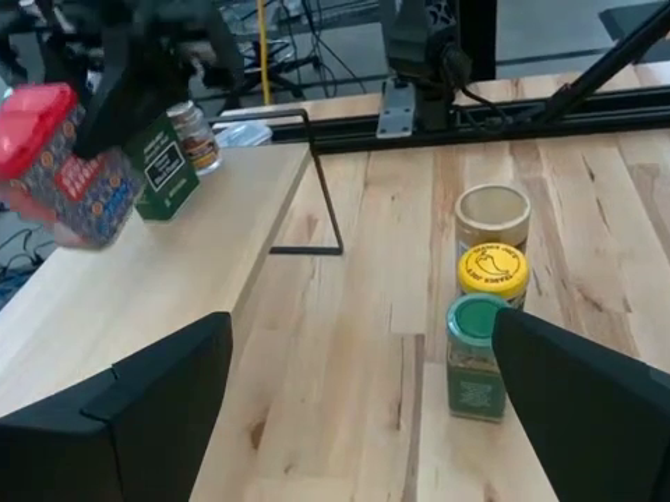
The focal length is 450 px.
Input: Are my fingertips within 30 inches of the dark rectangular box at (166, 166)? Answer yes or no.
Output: yes
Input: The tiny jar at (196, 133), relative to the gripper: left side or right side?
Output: left
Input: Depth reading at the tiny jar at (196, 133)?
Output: roughly 16.0 inches
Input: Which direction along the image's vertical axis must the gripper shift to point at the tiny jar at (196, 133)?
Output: up
